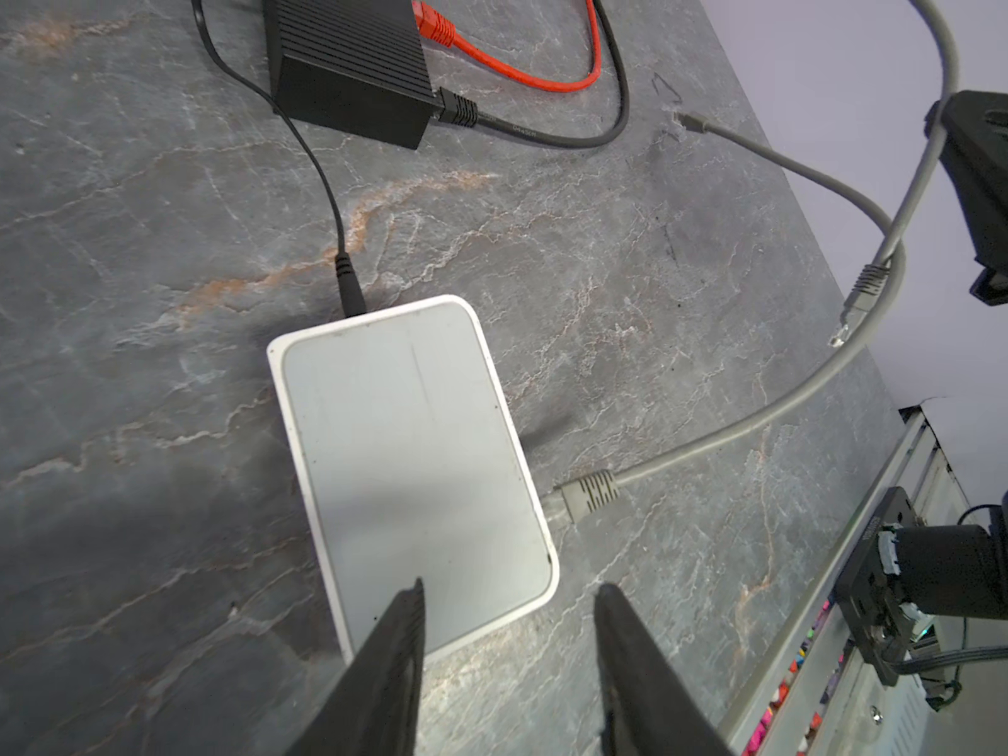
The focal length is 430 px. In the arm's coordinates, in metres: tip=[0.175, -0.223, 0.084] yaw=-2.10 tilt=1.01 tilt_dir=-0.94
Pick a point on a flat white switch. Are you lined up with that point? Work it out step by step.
Flat white switch: at (411, 445)
Where the gripper would land, going straight down: (384, 604)
Error right in the image ≈ -0.005 m, ignoring height (the point only appears right of the landing spot because of the viewpoint)
Error up in the image ≈ 0.047 m
Image right, in the arm's axes = (cos(yaw), sin(yaw)) = (cos(-2.10), sin(-2.10)) = (-0.505, -0.863)
Image up, in the arm's axes = (-sin(yaw), cos(yaw)) = (0.863, -0.505)
Move = error right × image right + error up × image up = -0.005 × (-0.505, -0.863) + 0.047 × (0.863, -0.505) = (0.043, -0.019) m
Target = tip + move = (0.175, -0.223) + (0.043, -0.019) = (0.218, -0.242) m
Length of the move = √(0.043² + (-0.019)²) = 0.047 m
Lined up (within 0.02 m)? 0.047 ≥ 0.02, so no
